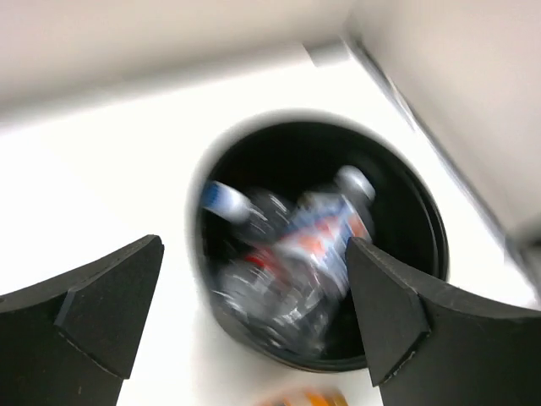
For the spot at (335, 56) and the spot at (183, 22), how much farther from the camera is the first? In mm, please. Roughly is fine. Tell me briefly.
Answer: Looks like 245 millimeters.
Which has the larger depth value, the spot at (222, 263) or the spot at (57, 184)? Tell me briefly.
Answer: Farther: the spot at (57, 184)
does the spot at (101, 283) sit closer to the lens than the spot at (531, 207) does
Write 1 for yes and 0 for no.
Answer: 1
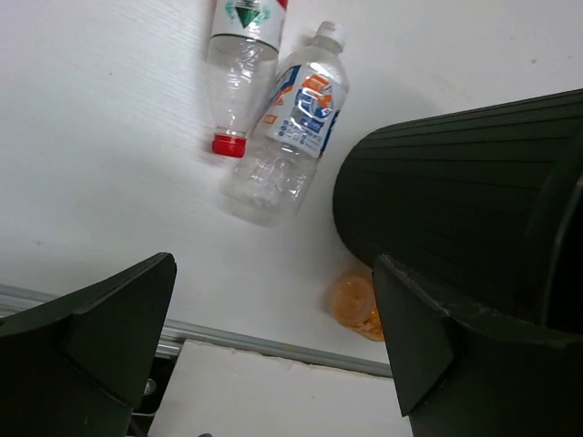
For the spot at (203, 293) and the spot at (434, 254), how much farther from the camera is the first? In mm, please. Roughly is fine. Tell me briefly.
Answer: Looks like 144 millimeters.
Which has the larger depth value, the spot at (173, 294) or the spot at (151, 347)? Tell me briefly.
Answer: Farther: the spot at (173, 294)
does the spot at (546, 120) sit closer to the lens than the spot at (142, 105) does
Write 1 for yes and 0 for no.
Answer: 1
